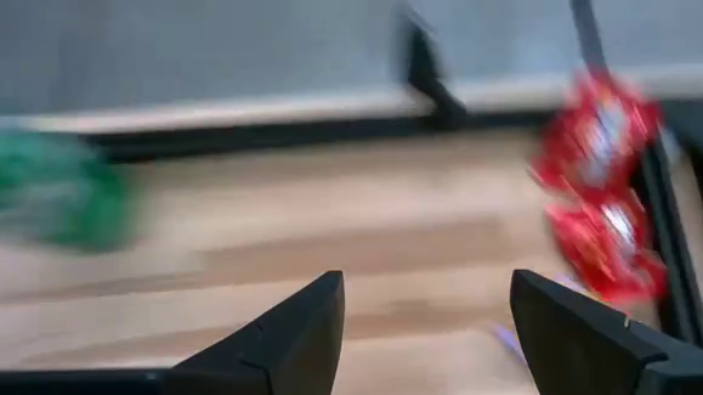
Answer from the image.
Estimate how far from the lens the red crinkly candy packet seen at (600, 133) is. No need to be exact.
0.28 m

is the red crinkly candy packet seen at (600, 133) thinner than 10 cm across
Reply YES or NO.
YES

